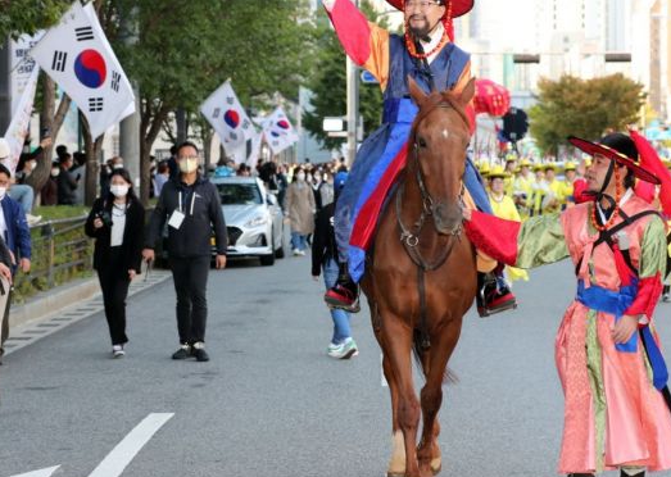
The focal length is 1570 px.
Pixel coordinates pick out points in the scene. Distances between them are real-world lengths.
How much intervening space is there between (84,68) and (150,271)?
7526 mm

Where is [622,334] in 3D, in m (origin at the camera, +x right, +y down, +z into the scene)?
(1.24, 0.41, 6.82)

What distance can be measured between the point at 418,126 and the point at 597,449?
1.62 meters

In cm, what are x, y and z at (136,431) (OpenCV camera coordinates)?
(-126, 123, 992)

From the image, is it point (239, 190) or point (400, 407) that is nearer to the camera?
point (400, 407)

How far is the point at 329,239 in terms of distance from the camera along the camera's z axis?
1325cm

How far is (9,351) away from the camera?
14882 mm

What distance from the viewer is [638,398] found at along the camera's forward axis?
690 centimetres

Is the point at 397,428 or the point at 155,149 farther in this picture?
the point at 155,149

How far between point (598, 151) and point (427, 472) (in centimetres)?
189

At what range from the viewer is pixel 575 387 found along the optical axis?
694 centimetres

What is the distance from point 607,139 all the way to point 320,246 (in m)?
6.61

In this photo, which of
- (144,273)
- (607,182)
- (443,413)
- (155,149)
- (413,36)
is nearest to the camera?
(607,182)

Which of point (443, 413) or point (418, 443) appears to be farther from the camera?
point (443, 413)

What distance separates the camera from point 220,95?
3515 cm

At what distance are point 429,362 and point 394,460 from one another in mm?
564

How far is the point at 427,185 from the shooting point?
7025 mm

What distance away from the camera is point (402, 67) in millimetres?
8140

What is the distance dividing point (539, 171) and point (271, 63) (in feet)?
26.7

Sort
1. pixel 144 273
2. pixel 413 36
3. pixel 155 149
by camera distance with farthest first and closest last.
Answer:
pixel 155 149 → pixel 144 273 → pixel 413 36

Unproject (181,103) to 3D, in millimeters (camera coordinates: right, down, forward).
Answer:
(-3446, -3031, 35024)

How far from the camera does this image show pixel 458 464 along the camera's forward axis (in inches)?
340

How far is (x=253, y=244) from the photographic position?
27701mm
